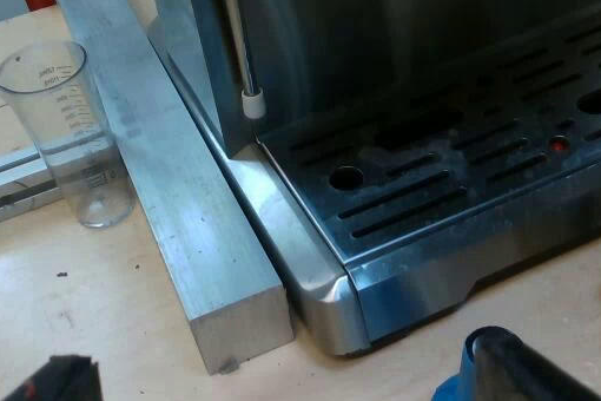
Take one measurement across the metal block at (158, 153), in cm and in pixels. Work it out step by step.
Actual size ≈ 5.0 cm
Opposite edges: (126, 167), (201, 136)
Apparent size = √((201 - 126)² + (167 - 136)²) = 81 px
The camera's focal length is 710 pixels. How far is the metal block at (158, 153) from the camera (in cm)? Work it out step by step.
Distance from the camera = focal length · actual size / apparent size = 710 · 5.0 / 81 = 43.8 cm
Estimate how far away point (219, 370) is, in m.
0.390
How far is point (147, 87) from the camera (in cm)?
49.5
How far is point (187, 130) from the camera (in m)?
0.455
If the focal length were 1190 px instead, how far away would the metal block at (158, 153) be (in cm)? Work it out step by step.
Distance from the camera = focal length · actual size / apparent size = 1190 · 5.0 / 81 = 73.5 cm
